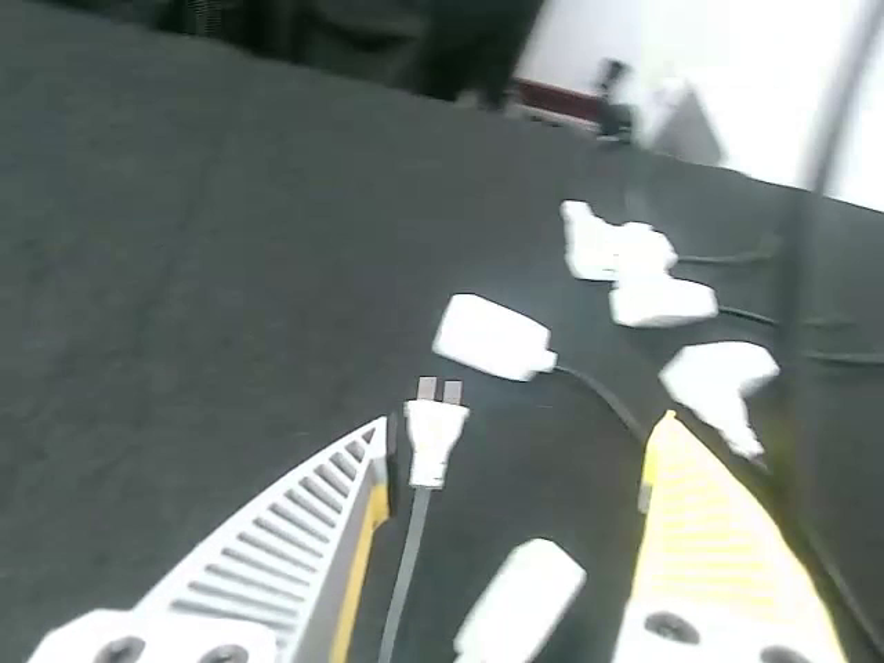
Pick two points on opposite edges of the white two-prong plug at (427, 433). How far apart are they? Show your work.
Physical span: about 2.4 cm
Edge pixels: (409, 433), (460, 433)
Span in the image = 460 - 409 = 51 px
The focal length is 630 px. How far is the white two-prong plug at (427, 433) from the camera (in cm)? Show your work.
Distance from the camera = focal length * physical span / span in the image = 630 * 2.4 / 51 = 29.6 cm
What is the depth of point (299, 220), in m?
0.35
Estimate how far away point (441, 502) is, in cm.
27.5
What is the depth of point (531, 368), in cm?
31.9
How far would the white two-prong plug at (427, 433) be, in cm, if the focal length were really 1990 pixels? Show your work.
Distance from the camera = focal length * physical span / span in the image = 1990 * 2.4 / 51 = 93.6 cm
